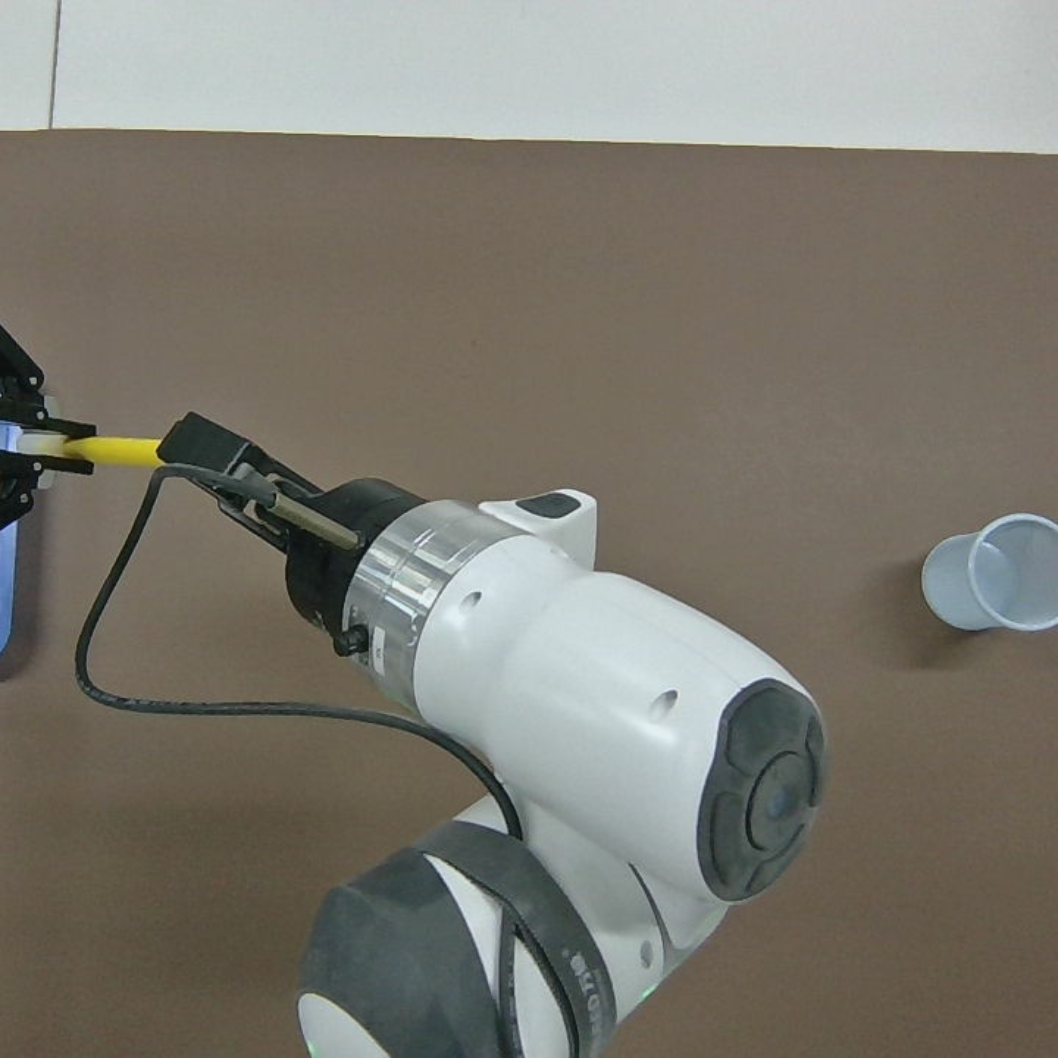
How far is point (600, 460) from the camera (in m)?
0.891
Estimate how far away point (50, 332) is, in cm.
89.6
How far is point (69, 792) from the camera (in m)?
0.846
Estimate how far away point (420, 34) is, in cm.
94.9
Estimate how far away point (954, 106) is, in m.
0.942
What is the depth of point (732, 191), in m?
0.932
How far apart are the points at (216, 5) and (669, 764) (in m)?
0.908
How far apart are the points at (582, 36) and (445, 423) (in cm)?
40.0
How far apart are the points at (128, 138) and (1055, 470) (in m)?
0.890
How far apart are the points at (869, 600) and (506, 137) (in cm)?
53.3
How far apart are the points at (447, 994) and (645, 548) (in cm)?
60.0
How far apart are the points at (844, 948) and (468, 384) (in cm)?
57.3
